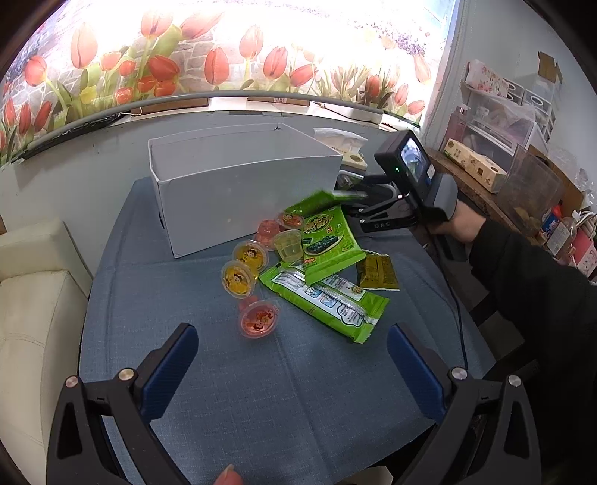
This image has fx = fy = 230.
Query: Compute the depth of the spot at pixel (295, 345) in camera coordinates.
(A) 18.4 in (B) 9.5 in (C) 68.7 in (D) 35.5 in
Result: B
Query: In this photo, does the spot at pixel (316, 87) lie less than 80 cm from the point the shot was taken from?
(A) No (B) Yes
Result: B
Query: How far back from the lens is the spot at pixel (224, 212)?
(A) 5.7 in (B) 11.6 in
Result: B
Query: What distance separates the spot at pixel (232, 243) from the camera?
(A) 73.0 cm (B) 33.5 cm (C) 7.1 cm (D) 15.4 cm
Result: B
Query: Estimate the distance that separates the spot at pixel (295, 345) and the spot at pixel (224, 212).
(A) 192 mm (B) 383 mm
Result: A
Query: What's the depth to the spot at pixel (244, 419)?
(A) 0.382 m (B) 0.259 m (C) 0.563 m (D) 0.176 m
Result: D
